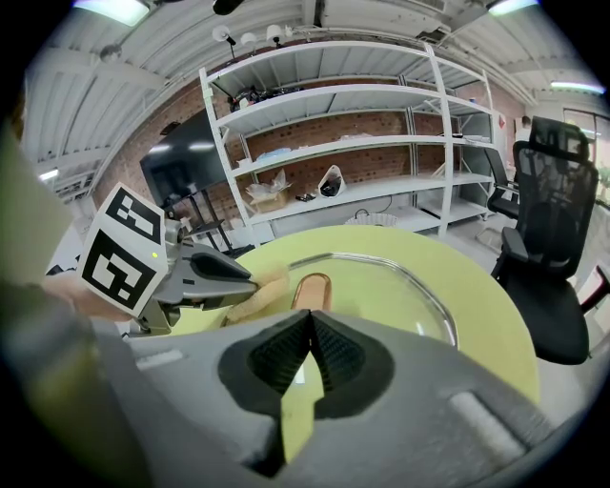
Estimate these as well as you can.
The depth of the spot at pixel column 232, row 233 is 78.1 inches.
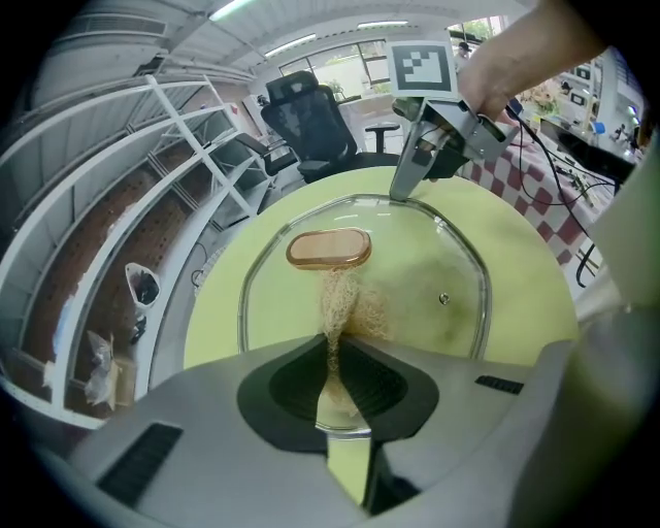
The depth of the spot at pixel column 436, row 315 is 5.1 inches.
